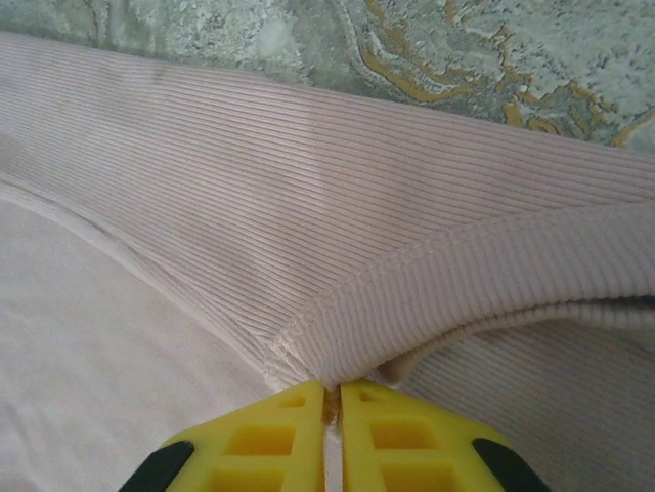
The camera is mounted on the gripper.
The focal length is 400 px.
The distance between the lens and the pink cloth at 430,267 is 9.3 cm.
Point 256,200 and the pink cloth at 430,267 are 5.7 cm apart.
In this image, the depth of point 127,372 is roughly 15.5 cm.
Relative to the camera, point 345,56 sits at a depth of 11.6 cm.
